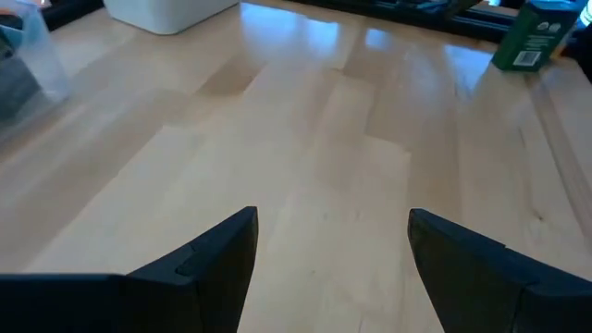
Q: how should u move the fingers to reach the green box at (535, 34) (side, height, depth)
A: 28.1 cm right, 8.8 cm up, 30.6 cm forward.
